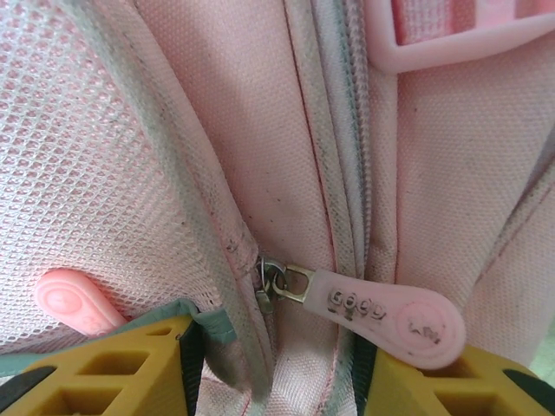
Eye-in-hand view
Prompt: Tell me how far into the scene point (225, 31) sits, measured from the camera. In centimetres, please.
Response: Somewhere near 6.7 centimeters.

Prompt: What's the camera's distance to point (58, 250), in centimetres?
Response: 7.7 centimeters or so.

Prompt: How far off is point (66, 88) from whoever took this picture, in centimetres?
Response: Roughly 6.1 centimeters from the viewpoint.

